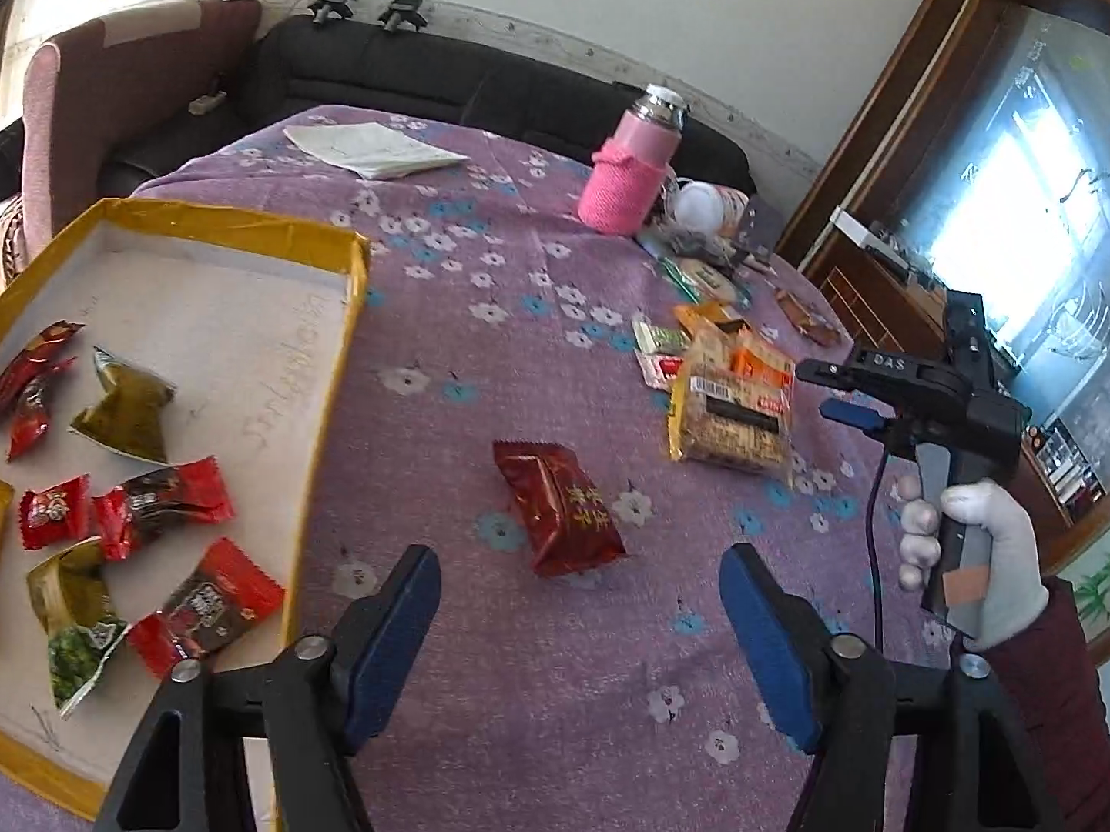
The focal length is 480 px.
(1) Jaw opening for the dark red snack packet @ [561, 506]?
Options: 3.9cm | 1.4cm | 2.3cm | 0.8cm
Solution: 3.9cm
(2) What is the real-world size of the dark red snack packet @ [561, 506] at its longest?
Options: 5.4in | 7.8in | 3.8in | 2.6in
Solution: 2.6in
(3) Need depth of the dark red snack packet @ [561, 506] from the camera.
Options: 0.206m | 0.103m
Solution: 0.206m
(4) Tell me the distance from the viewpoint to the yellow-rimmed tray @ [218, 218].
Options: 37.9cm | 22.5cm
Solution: 22.5cm
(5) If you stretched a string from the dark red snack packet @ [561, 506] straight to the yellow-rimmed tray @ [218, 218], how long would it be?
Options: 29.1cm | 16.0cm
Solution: 29.1cm
